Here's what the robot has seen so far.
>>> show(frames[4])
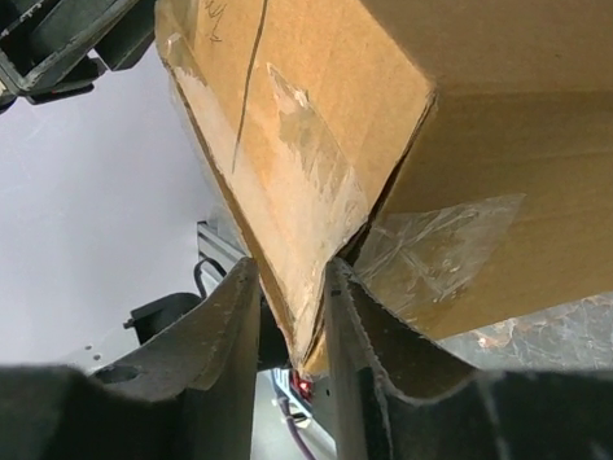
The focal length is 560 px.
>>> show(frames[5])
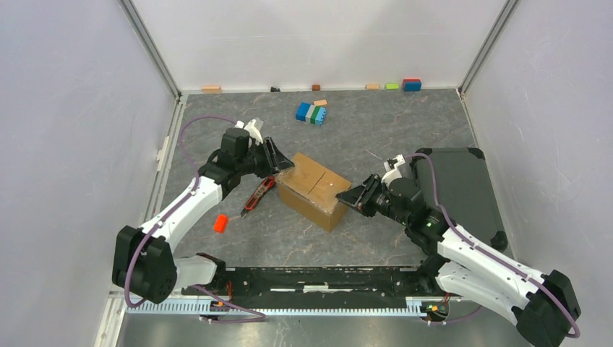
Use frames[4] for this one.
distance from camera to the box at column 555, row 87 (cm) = 12
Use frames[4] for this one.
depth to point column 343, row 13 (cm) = 13
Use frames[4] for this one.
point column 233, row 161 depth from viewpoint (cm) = 21
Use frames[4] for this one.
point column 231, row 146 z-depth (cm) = 21
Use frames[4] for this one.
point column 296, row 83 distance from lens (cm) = 16
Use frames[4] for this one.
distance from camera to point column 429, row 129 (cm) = 11
